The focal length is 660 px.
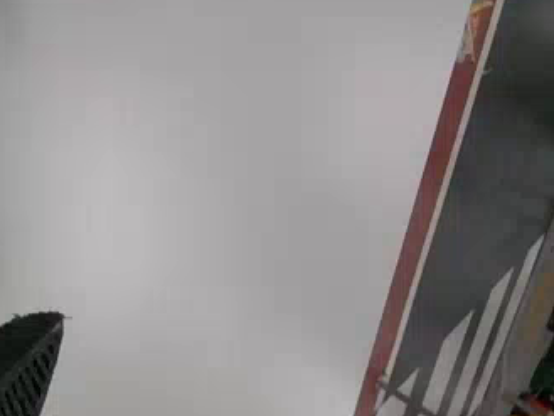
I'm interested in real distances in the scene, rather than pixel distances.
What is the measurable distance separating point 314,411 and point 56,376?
368 mm

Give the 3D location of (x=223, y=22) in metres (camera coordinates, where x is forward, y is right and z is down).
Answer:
(0.325, -0.027, -0.092)

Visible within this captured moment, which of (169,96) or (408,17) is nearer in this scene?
(169,96)

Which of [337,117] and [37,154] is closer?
[37,154]

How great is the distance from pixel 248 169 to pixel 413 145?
0.230 meters

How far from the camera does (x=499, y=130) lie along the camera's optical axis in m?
3.859

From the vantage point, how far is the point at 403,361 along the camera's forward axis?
428.5 cm

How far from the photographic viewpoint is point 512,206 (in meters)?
4.948

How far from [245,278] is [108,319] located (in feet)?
0.374

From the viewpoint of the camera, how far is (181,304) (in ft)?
1.333

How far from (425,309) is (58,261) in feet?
13.295

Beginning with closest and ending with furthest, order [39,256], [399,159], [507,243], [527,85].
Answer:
[39,256] → [399,159] → [527,85] → [507,243]

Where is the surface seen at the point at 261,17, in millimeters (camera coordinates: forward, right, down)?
(346, -8, -101)

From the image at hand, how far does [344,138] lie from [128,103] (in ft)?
0.683

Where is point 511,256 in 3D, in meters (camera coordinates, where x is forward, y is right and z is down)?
(5.645, 2.025, 0.421)

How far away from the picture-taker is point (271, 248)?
1.521 ft

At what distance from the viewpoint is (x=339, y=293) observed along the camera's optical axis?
1.943ft

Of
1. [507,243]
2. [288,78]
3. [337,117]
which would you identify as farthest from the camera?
[507,243]

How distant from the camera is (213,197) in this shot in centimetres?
38.5

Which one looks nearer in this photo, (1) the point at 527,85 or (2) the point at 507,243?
(1) the point at 527,85

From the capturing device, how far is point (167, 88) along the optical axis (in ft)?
1.039

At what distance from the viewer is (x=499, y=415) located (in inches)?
337.72

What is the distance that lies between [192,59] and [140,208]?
3.13 inches
